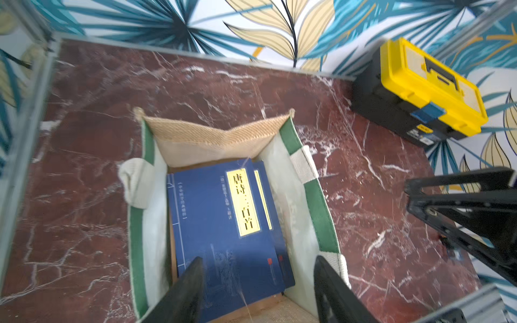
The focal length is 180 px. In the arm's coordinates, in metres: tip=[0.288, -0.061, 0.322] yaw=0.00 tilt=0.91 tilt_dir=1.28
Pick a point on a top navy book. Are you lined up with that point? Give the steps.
Top navy book: at (218, 246)
Going straight down, the gripper lands at: (213, 249)
Gap right in the picture ~ 0.005 m
Gap up in the picture ~ 0.004 m
Picture right, in the arm's axes = (cos(yaw), sin(yaw)) = (cos(0.00), sin(0.00)) = (1.000, 0.000)
Picture up, in the arm's axes = (-sin(yaw), cos(yaw)) = (0.000, 1.000)
Move = gap right * picture right + gap up * picture up = 0.005 * (1.000, 0.000) + 0.004 * (0.000, 1.000) = (0.005, 0.004) m
Target = tip + move = (0.288, -0.061) + (0.005, 0.004) = (0.293, -0.057) m
Distance to move = sqrt(0.005**2 + 0.004**2) = 0.006 m
Lined up (within 0.02 m)? 0.006 < 0.02, so yes
